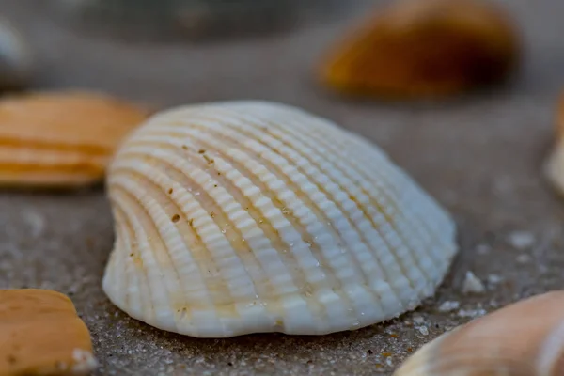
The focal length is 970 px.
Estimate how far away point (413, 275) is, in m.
0.11
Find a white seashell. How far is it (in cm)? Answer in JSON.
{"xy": [267, 226], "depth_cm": 10.0}
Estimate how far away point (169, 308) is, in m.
0.10
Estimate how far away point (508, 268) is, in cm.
11.5
